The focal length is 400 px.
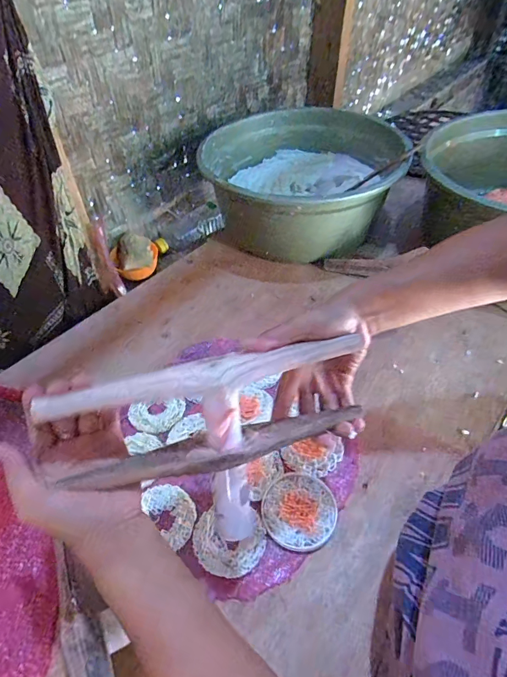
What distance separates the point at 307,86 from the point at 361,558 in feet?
3.896

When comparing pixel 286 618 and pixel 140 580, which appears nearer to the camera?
pixel 140 580

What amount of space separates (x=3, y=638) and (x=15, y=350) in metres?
0.434

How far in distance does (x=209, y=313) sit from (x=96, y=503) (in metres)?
0.463

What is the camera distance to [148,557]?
313mm

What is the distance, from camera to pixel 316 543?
0.456 meters

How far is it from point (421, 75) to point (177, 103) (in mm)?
1368

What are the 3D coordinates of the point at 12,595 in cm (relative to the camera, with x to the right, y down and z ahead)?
(-25.5, 27.0, 41.7)

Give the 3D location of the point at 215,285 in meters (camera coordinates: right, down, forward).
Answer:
(-0.077, -0.107, 0.788)

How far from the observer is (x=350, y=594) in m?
0.428

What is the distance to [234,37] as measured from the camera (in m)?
0.900

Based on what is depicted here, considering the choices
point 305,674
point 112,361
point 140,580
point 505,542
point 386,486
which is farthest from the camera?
point 112,361

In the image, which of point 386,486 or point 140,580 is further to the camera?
point 386,486

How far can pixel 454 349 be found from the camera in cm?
65.1

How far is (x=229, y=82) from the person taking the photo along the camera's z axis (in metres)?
0.966

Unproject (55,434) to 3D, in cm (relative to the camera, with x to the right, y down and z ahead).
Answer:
(-17.0, 8.1, 33.6)

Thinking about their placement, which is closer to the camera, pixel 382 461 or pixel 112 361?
pixel 382 461

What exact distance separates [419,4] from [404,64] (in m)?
0.216

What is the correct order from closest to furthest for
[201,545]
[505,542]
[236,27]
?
[505,542] < [201,545] < [236,27]

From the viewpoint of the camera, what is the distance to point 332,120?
930mm

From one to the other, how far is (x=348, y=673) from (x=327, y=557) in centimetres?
9.8

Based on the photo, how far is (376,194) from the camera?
27.38 inches

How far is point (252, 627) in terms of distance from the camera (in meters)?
0.410
